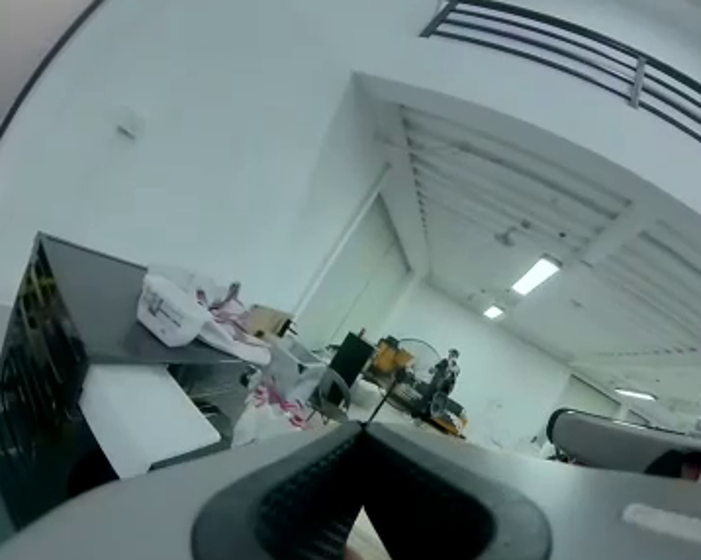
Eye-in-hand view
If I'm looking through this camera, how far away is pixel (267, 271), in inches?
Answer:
~79.3 in.
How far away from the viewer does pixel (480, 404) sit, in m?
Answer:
~5.223 m.
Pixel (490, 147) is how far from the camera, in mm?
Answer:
~1897 mm.
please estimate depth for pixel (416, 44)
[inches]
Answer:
~61.2 in.
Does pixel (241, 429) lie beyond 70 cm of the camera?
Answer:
Yes.
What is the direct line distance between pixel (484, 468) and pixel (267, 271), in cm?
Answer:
~205.0 cm.
